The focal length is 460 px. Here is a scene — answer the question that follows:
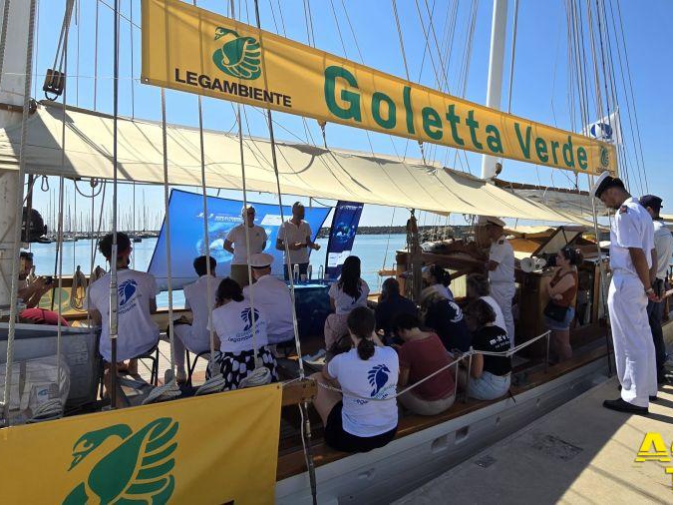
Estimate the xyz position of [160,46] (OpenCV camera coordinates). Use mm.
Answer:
(-760, -885, 1929)

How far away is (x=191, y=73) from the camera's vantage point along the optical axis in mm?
2034

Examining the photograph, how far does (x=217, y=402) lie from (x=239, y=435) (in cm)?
22

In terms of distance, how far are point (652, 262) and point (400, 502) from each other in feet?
9.33

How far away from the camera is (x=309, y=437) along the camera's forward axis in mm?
2340

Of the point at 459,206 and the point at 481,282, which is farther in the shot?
the point at 459,206

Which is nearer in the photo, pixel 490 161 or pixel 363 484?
pixel 363 484

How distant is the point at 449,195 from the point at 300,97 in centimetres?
359

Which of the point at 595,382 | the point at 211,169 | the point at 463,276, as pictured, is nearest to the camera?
the point at 211,169

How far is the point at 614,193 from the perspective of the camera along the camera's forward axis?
3831 mm

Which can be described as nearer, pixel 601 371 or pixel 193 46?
pixel 193 46

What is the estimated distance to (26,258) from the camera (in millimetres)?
4401

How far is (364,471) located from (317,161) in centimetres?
339

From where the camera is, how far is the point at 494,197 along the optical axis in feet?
21.2

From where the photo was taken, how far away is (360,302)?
159 inches

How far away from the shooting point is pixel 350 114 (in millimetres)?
2751

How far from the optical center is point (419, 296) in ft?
16.4

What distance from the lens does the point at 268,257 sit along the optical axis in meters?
3.94

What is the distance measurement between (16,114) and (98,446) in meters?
2.29

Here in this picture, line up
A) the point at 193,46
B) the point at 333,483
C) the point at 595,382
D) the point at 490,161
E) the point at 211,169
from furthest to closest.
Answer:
1. the point at 490,161
2. the point at 595,382
3. the point at 211,169
4. the point at 333,483
5. the point at 193,46

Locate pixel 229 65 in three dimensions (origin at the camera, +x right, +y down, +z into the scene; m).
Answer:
(-0.51, -0.90, 2.17)

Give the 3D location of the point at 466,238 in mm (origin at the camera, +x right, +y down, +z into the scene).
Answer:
(1821, -204, 6573)

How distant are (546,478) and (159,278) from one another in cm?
551
